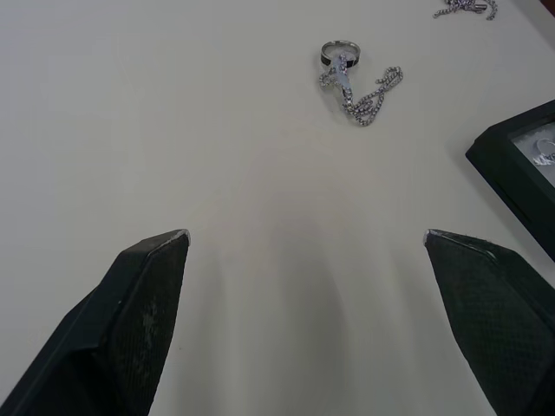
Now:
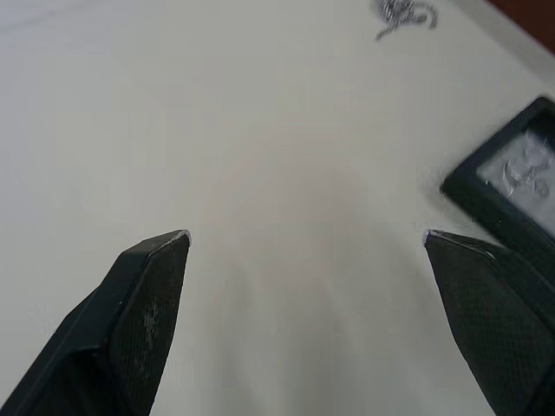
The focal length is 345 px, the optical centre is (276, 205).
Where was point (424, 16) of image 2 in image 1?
[484, 6]
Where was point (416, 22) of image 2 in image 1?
[476, 10]
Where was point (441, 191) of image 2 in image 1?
[467, 157]
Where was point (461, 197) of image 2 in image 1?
[486, 161]
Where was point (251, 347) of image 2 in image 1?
[256, 242]
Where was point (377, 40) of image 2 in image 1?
[434, 18]
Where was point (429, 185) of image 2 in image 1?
[456, 149]
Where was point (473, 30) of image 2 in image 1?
[529, 28]
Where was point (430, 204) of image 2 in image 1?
[453, 165]
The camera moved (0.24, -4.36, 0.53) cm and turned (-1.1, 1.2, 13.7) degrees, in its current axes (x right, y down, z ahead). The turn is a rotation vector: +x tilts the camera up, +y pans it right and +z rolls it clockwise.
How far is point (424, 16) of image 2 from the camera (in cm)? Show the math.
Match in image 1: (484, 6)
Lens distortion: small
Corrected for the turn = (484, 6) rotated by (1.1, -1.2, -13.7) degrees = (423, -44)
Parallax in y = -44 − 16 = -60 px
Pixels from centre = -44 − 205 = -249 px
Depth = (focal length × move down − pixels from centre × move ahead) ÷ parallax = (345 × (-4.36) − (-249) × 0.53) ÷ (-60) = (-1504.2 − (-131.97)) ÷ (-60) = -1372.23 ÷ (-60) = 22.9 cm
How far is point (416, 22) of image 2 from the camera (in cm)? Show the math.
Match in image 1: (476, 10)
Lens distortion: small
Corrected for the turn = (476, 10) rotated by (1.1, -1.2, -13.7) degrees = (416, -38)
Parallax in y = -38 − 22 = -60 px
Pixels from centre = -38 − 205 = -243 px
Depth = (focal length × move down − pixels from centre × move ahead) ÷ parallax = (345 × (-4.36) − (-243) × 0.53) ÷ (-60) = (-1504.2 − (-128.79)) ÷ (-60) = -1375.41 ÷ (-60) = 22.9 cm
